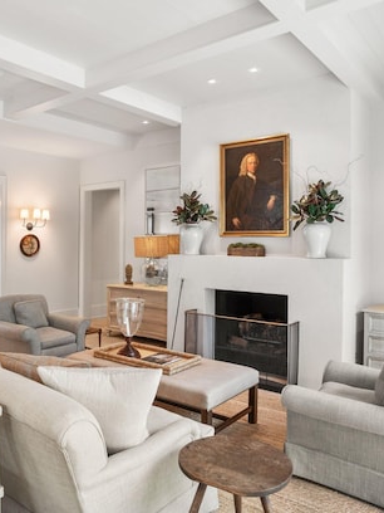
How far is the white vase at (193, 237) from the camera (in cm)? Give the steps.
Edge pixels: (192, 223), (192, 255)
Physical size ~ 35.5 cm
Apparent size = 255 - 223 = 32 px
Focal length ~ 450 px
Depth = focal length * physical size / apparent size = 450 * 35.5 / 32 = 499.2 cm
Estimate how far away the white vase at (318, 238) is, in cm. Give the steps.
Edge pixels: (317, 222), (317, 258)
Physical size ~ 32.7 cm
Apparent size = 258 - 222 = 36 px
Depth = focal length * physical size / apparent size = 450 * 32.7 / 36 = 408.8 cm
